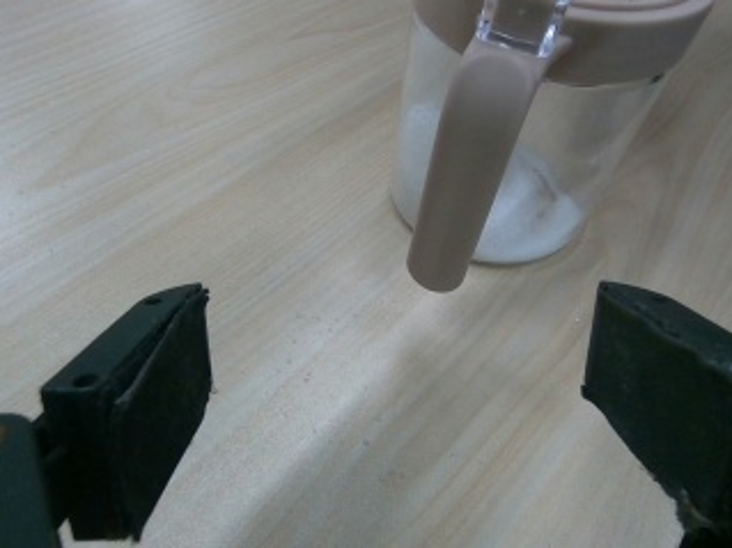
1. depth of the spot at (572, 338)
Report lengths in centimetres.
16.6cm.
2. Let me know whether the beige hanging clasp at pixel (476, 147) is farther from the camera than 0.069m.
Yes.
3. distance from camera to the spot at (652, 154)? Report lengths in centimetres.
23.7cm.
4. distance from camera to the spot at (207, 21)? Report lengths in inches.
11.3in.
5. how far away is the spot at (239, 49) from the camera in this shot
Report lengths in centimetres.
27.0cm.
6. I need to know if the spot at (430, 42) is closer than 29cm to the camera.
Yes.
